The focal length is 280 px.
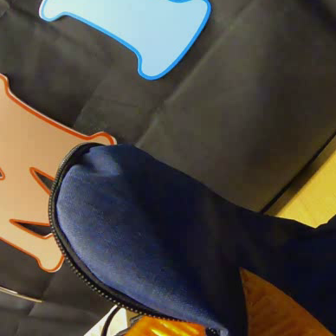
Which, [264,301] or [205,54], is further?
[205,54]

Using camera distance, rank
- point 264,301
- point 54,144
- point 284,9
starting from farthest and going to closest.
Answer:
point 54,144 → point 284,9 → point 264,301

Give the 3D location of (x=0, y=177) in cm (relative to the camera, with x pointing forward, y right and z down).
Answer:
(47.9, -33.8, 2.6)

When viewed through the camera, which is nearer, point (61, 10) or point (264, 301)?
point (264, 301)

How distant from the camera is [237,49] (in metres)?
0.39

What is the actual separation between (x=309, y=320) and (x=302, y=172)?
494 millimetres

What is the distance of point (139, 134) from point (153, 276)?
38.2 centimetres

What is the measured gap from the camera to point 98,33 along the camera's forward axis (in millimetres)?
403

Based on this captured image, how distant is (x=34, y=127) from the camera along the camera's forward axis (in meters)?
0.45

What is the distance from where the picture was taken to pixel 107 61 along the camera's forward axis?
0.42 meters

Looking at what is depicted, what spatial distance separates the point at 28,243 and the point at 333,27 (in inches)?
30.34

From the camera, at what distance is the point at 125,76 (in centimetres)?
42.6

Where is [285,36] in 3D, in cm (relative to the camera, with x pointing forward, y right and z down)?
(37.6, 18.3, -24.7)

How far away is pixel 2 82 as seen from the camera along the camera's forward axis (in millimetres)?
425

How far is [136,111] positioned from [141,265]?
0.38 m

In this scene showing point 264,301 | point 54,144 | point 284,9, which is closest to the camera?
point 264,301

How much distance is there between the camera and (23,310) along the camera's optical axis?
669mm

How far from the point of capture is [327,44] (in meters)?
0.38

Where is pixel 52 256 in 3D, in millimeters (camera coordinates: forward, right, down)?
(548, -265, 219)

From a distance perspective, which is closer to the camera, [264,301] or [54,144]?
[264,301]

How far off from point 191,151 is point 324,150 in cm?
27.5

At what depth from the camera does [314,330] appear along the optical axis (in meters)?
0.07

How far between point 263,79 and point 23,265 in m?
0.69
